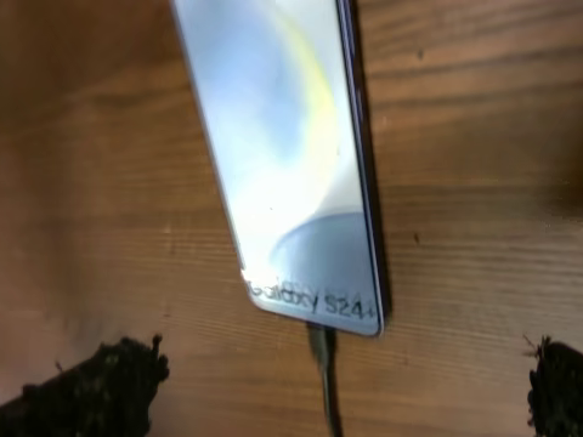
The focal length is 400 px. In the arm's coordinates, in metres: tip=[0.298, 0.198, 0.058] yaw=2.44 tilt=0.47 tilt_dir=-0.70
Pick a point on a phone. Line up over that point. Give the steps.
Phone: at (273, 61)
Spot straight below the gripper: (433, 238)
Offset right in the image ≈ -0.065 m
Offset up in the image ≈ 0.063 m
Image right, in the arm's axes = (cos(yaw), sin(yaw)) = (cos(2.44), sin(2.44)) = (-0.764, 0.645)
Image up, in the arm's axes = (-sin(yaw), cos(yaw)) = (-0.645, -0.764)
Move = offset right * image right + offset up * image up = -0.065 * (-0.764, 0.645) + 0.063 * (-0.645, -0.764) = (0.009, -0.090) m
Goal = tip + move = (0.298, 0.198) + (0.009, -0.090) = (0.307, 0.108) m
Distance to move = sqrt(0.009^2 + (-0.090)^2) = 0.090 m
Lined up already (within 0.02 m)? 0.090 >= 0.02, so no
